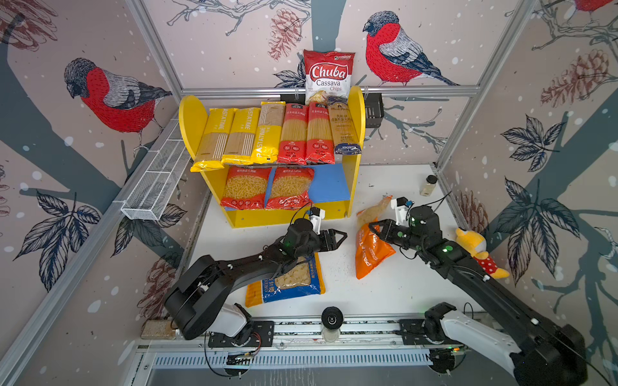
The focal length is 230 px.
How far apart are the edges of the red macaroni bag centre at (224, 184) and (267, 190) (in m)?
0.170
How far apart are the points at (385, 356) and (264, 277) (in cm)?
46.6
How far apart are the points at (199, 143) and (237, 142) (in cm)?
12.0
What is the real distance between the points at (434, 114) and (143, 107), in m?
1.152
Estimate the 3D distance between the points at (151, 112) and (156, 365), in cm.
81.1
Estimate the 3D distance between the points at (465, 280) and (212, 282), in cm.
54.0
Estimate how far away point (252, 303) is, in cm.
79.3
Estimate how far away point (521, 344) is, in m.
0.426
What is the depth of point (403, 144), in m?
1.193
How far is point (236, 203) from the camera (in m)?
0.875
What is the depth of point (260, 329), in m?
0.749
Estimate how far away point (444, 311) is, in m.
0.655
